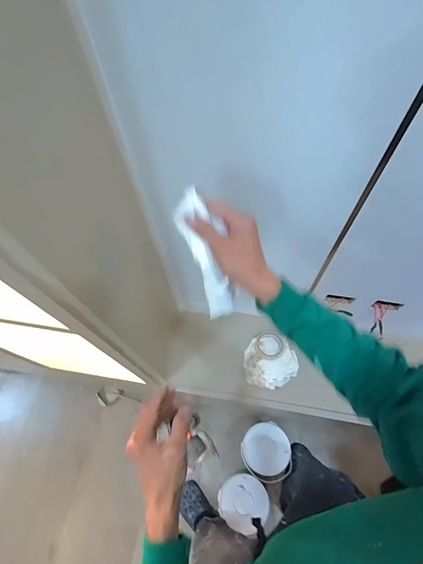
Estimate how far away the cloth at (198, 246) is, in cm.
42.7
